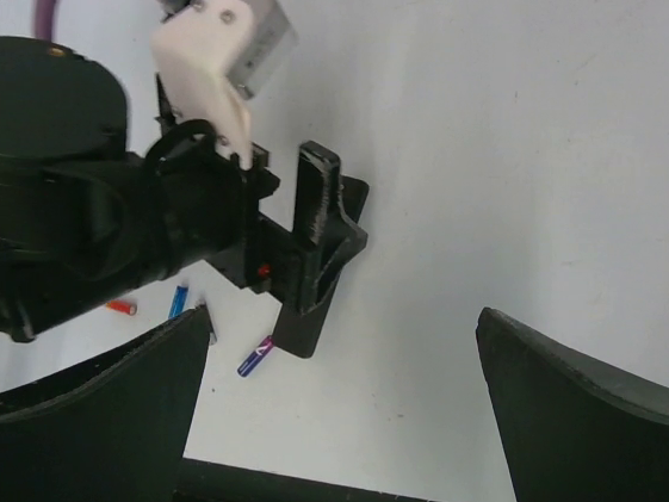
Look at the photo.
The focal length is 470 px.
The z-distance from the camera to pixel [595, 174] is 305 millimetres.
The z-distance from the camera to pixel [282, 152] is 427 millimetres.
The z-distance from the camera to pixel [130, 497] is 96 millimetres.
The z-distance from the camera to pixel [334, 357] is 370 millimetres.
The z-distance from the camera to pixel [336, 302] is 377 millimetres.
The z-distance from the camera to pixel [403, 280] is 354 millimetres.
